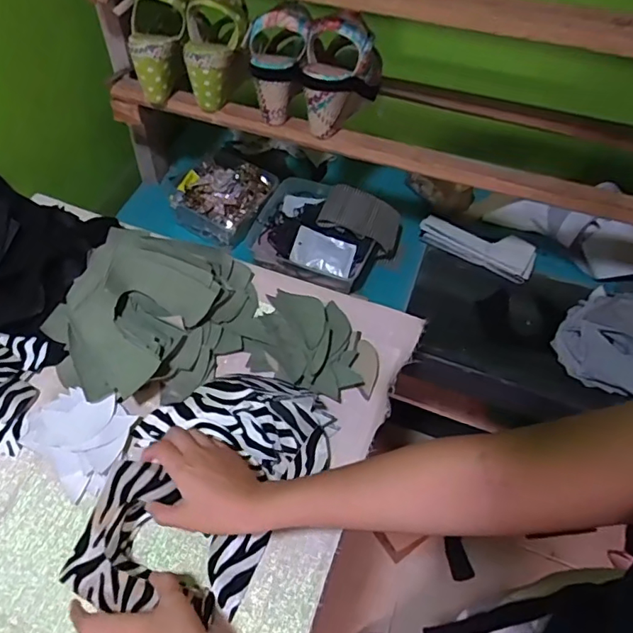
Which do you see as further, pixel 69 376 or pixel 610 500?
pixel 69 376

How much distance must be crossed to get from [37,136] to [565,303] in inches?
35.29

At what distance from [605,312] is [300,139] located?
21.05 inches

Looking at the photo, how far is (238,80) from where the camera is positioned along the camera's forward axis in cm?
80.8

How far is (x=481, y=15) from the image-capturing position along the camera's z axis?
1.849 ft

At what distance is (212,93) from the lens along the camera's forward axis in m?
0.718

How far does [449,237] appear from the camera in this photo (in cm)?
93.0

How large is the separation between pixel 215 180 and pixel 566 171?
634 mm

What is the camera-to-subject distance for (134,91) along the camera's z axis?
0.767 metres

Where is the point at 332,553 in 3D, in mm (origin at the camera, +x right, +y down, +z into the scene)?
(13, 246, 539)

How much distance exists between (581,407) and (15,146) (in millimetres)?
900

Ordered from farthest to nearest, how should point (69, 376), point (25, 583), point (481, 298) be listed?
1. point (481, 298)
2. point (69, 376)
3. point (25, 583)

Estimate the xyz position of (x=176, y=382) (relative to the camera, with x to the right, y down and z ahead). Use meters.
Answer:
(-0.172, 0.080, 0.611)

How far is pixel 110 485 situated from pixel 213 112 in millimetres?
540

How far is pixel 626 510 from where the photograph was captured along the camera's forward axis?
31.6cm

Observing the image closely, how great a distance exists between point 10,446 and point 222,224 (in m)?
0.490

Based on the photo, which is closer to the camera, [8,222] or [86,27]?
[8,222]

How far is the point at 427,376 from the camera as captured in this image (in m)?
0.833

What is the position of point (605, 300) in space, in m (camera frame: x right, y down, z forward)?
(0.435, -0.025, 0.846)

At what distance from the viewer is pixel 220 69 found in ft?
2.263

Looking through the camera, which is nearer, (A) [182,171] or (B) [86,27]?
(B) [86,27]

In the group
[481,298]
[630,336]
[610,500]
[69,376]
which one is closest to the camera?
[610,500]

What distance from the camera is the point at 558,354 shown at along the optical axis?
0.832 m
